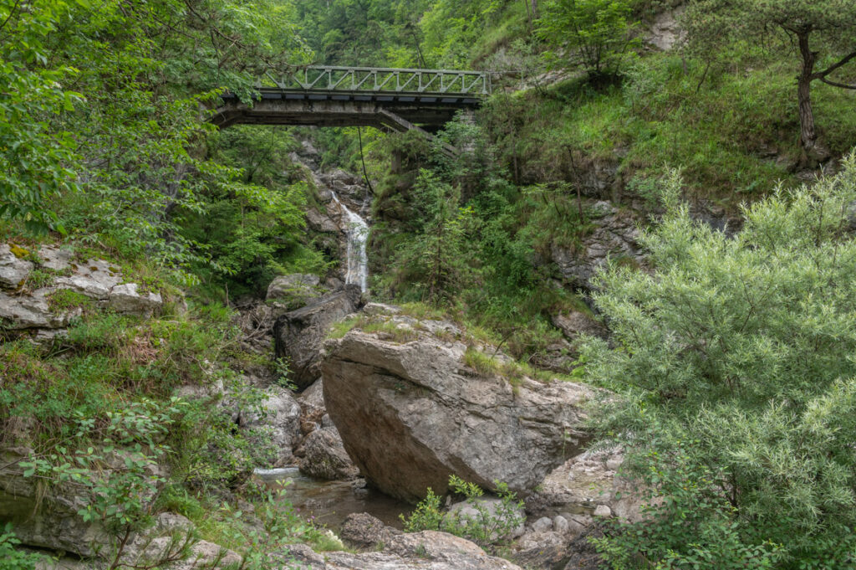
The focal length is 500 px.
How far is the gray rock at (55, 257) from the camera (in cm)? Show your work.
Edges: (37, 254), (73, 254)
Real span ~ 35.3 cm
Span in pixels = 73 - 37 = 36 px
Depth = focal length * real span / span in pixels = 500 * 35.3 / 36 = 490.3 cm
